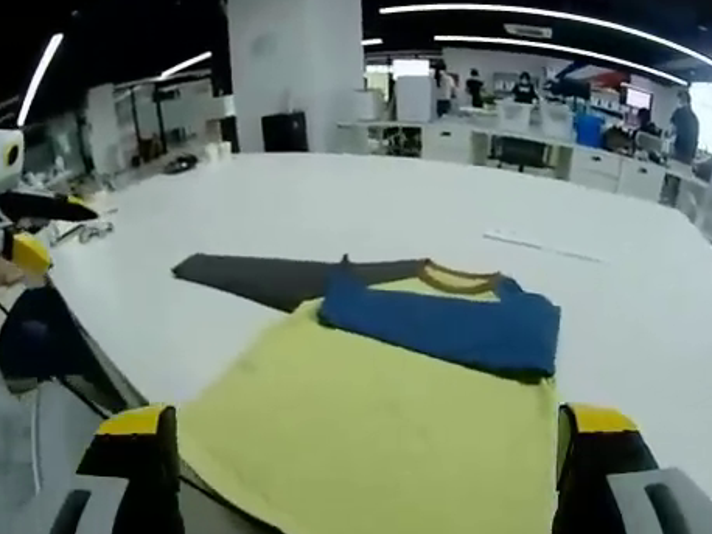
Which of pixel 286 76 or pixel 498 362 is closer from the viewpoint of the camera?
pixel 498 362

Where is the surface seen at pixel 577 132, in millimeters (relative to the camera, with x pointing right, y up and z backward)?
(1644, 1010, -1901)

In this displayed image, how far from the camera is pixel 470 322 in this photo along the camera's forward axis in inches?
15.49

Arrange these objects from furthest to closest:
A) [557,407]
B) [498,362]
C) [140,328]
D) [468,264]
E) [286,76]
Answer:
[286,76] > [468,264] > [140,328] > [498,362] > [557,407]

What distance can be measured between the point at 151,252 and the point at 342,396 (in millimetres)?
591

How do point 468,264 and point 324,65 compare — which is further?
point 324,65

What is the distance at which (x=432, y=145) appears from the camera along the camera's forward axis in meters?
2.364

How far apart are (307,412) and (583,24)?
6.383 metres

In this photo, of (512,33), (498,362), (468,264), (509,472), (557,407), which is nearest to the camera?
(509,472)

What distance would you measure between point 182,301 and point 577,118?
2.636m

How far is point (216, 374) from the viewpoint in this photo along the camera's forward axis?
1.142 feet

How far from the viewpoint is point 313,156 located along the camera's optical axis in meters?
1.392

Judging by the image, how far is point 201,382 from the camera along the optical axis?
33.6cm

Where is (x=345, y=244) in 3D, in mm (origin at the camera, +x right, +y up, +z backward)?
(-19, 42, -620)

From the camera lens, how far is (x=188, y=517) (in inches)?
7.61

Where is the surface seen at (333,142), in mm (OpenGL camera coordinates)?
(-222, 1198, -2995)

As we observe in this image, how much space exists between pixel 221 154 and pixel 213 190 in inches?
23.77

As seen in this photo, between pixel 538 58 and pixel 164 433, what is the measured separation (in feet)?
22.614

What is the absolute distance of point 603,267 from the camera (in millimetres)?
491

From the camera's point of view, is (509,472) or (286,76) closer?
(509,472)

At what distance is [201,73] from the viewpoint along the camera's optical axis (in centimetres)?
468.9

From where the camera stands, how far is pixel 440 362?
1.141 ft

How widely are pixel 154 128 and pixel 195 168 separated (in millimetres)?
4623
